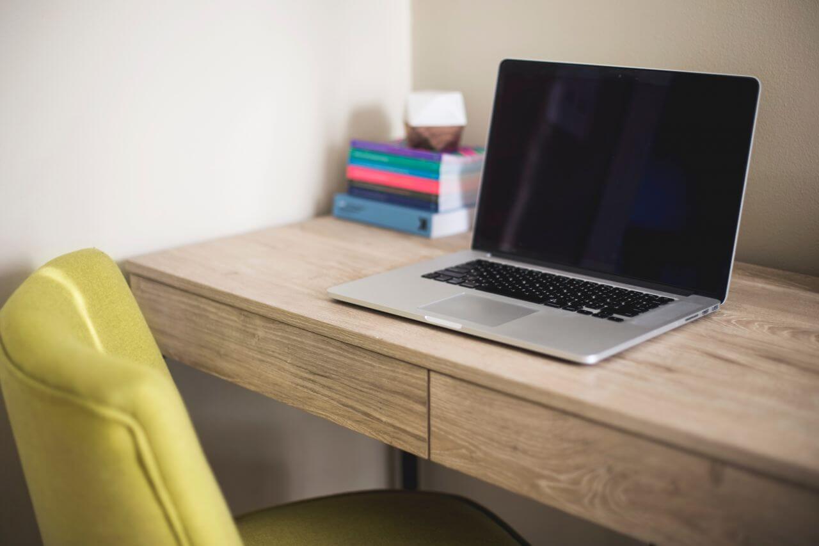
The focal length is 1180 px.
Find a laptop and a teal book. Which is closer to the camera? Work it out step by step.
Laptop: at (590, 210), depth ≈ 138.8 cm
Teal book: at (403, 216), depth ≈ 157.6 cm
Depths: 138.8 < 157.6
Answer: laptop
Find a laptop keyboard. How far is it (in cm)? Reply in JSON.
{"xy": [549, 289], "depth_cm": 132.5}
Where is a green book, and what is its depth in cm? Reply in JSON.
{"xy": [395, 160], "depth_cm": 159.7}
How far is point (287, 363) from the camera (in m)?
1.320
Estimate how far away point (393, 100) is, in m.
1.750
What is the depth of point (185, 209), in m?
1.531
